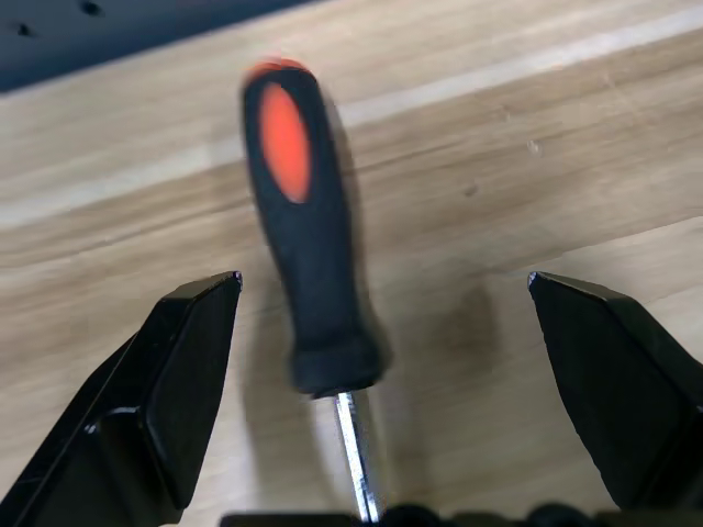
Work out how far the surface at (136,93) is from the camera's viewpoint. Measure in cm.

Around 15.1 cm

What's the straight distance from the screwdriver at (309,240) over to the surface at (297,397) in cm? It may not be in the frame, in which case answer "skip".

Around 4.5 cm

